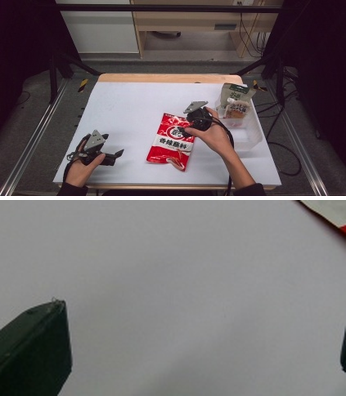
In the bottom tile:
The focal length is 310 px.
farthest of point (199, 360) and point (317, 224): point (317, 224)
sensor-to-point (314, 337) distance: 6.0 inches
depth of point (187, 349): 6.0 inches
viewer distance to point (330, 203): 7.9 inches
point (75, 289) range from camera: 7.0 inches
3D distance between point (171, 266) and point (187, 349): 2.2 inches
